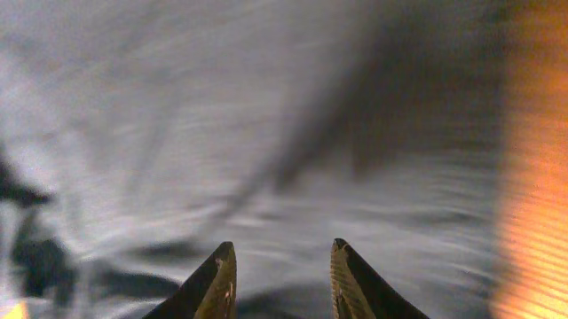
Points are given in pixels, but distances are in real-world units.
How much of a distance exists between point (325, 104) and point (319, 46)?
0.026m

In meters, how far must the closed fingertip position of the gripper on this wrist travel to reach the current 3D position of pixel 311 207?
0.055

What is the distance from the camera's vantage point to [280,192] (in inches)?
5.83

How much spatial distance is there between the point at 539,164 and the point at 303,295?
0.128 m

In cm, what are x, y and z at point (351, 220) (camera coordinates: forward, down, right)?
(14.4, 3.1, 3.5)

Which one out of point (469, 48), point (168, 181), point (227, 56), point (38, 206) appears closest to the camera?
point (469, 48)

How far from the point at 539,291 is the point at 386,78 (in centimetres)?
12.3

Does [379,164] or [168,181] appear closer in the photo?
[379,164]

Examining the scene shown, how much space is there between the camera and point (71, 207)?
0.589 ft

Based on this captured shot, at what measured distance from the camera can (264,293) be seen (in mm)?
165

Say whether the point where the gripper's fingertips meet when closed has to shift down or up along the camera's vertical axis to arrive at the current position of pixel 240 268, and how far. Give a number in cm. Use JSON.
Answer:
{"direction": "down", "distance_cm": 2.8}

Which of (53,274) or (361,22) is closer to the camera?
(361,22)

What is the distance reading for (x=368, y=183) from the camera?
138mm

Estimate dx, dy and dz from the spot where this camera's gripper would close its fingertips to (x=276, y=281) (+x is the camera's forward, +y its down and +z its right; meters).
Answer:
(0.067, 0.034, -0.003)

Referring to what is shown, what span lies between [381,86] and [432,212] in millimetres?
64

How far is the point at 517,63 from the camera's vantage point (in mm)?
114

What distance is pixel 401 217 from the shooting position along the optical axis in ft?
0.454

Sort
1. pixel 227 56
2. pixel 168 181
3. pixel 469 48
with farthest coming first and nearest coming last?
pixel 168 181, pixel 227 56, pixel 469 48

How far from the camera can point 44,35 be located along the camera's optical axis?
0.154 meters

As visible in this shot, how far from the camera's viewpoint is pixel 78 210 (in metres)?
0.179

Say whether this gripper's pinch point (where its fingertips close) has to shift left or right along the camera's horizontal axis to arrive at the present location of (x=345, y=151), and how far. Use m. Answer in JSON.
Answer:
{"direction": "right", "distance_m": 0.031}

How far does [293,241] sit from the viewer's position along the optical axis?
0.153 metres

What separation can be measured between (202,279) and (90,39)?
0.481ft

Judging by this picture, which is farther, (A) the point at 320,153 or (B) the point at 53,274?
(B) the point at 53,274

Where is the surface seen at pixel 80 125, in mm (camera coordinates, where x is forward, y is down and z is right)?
(163, -19, -115)

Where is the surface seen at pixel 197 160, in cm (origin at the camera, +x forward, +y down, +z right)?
(15.3, 0.1, -4.5)
